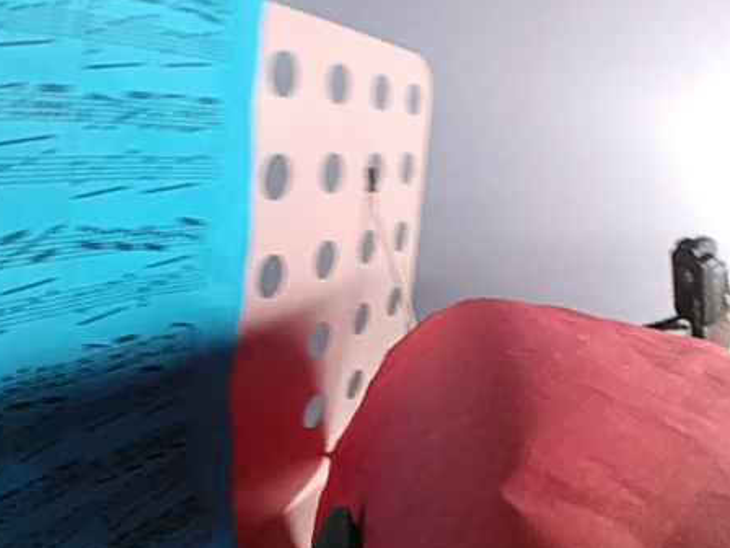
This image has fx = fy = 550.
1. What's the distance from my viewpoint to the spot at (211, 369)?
About 202mm
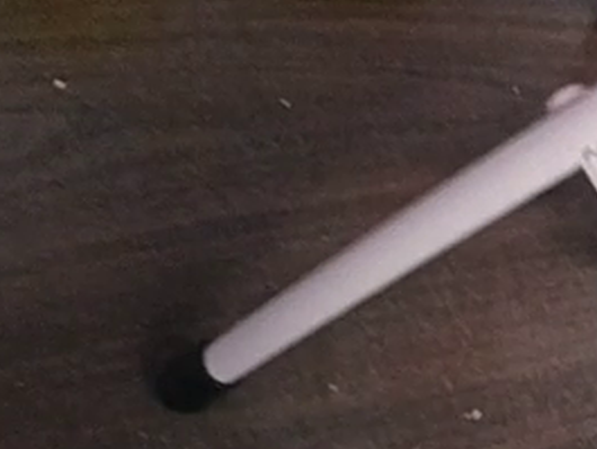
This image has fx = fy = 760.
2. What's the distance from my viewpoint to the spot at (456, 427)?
About 265mm
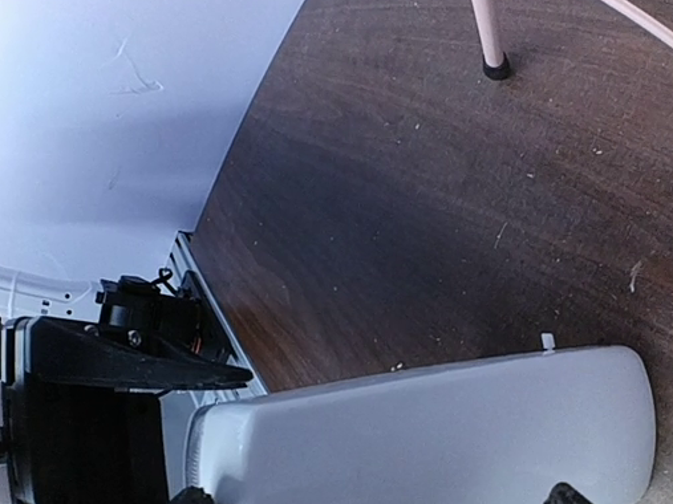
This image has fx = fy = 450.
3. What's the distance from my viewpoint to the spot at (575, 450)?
About 127mm
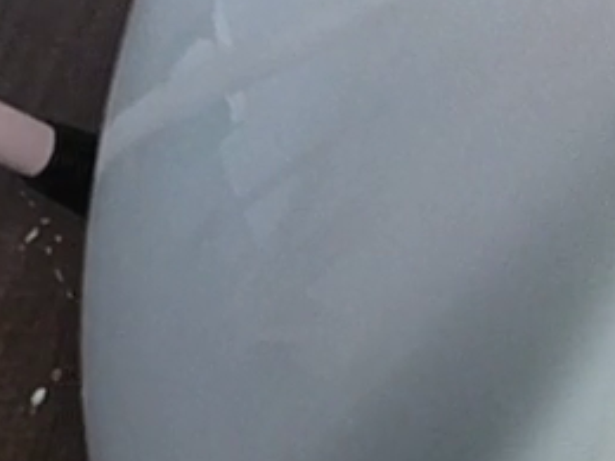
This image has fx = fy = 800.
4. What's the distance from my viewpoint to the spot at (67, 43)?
About 253mm
